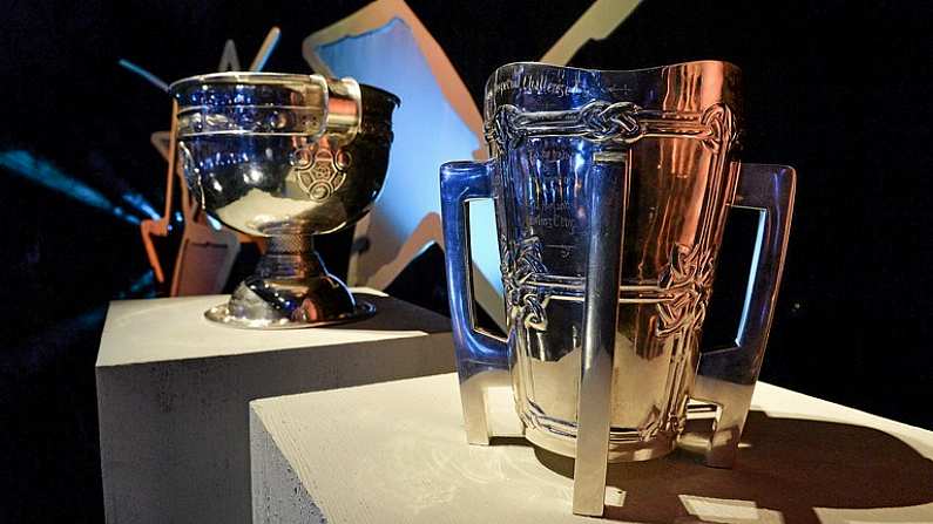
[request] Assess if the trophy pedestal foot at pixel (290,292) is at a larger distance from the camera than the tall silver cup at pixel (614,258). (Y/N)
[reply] Y
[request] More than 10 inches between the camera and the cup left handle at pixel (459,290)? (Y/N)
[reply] Y
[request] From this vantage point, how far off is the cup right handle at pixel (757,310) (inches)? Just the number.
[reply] 31.7
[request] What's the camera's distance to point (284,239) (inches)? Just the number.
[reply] 58.0
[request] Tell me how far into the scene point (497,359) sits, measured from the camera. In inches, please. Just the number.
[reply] 34.3
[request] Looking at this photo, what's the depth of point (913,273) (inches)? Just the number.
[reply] 35.5
